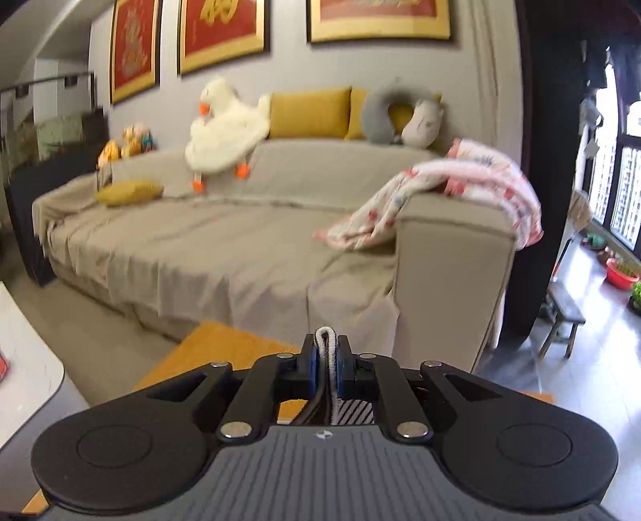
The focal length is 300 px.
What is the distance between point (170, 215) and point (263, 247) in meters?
0.645

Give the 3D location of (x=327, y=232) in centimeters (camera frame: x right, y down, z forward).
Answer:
(0.9, -12.3, 91.6)

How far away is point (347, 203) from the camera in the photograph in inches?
46.43

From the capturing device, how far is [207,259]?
2.786ft

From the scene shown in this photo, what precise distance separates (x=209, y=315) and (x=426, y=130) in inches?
38.99

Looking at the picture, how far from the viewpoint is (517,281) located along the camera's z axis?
1012 millimetres

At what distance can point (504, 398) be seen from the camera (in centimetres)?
6.3

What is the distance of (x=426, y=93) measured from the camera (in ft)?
3.175

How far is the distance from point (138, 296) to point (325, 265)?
2.532 ft

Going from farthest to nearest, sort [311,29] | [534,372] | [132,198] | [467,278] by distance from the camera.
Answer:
1. [132,198]
2. [311,29]
3. [534,372]
4. [467,278]

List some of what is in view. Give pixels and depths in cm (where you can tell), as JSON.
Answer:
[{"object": "white plush duck", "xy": [224, 132], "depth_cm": 130.9}, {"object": "striped sweater", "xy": [325, 341]}, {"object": "pink-patterned blanket", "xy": [461, 192], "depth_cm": 57.9}, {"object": "grey sofa", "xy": [220, 249], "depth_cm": 89.5}]

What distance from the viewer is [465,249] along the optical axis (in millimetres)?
522

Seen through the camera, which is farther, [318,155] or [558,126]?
[318,155]

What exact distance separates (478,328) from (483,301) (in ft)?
0.238

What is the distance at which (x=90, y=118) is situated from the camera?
5.621ft

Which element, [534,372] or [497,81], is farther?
[534,372]

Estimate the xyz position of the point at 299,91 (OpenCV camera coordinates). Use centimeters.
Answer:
(-12.2, -89.3, 127.6)

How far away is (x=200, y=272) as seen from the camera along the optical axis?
809mm
